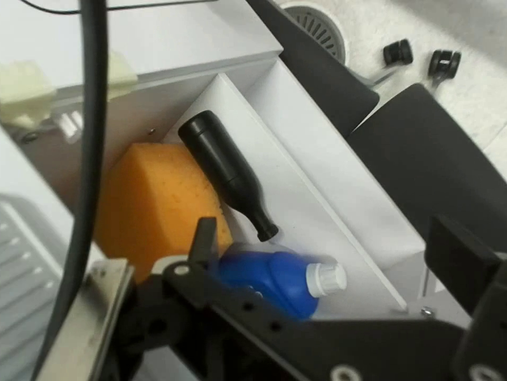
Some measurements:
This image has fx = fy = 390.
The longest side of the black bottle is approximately 11.1 cm.
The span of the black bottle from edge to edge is 3.2 cm.
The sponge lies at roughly 27.3 cm from the camera.
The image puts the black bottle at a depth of 29.0 cm.
